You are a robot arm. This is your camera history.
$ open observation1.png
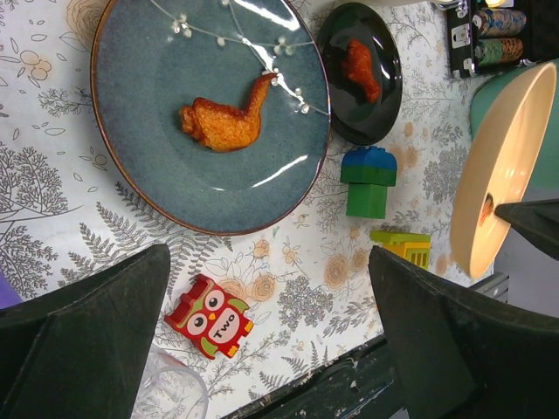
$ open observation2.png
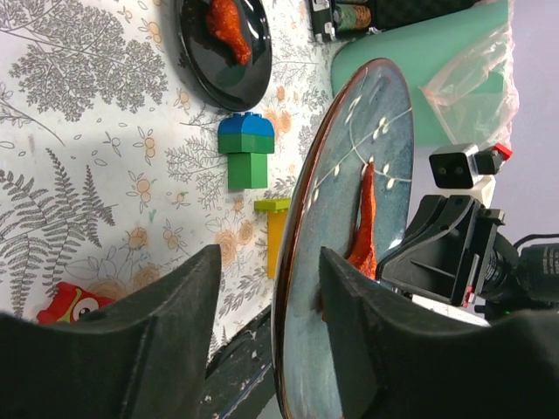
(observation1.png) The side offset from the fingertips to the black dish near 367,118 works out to 11 cm to the right.
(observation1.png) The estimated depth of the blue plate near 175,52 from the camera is 26 cm.
